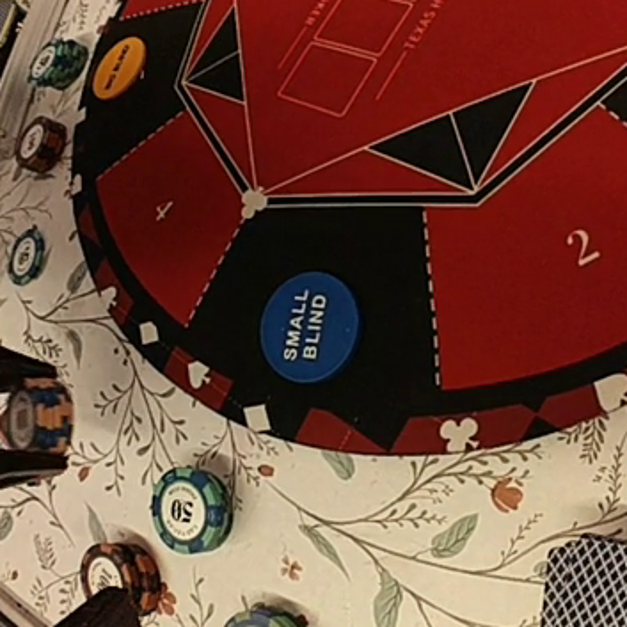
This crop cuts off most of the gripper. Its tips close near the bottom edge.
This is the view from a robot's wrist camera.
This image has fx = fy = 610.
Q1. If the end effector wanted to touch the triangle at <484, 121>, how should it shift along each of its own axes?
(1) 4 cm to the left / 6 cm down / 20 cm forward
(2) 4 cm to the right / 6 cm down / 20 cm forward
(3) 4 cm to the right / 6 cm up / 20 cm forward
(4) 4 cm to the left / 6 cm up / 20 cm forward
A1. 3

